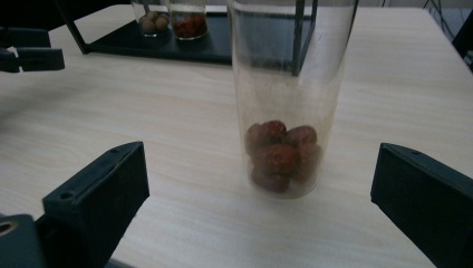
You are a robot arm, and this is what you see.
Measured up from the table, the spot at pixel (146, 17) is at 4.3cm.
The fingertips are 8.5cm off the table.
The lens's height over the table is 16.7cm.
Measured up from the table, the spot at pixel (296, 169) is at 3.4cm.
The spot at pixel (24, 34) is 7.5cm above the table.
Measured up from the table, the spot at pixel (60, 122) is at 0.0cm.
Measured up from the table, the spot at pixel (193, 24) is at 3.2cm.
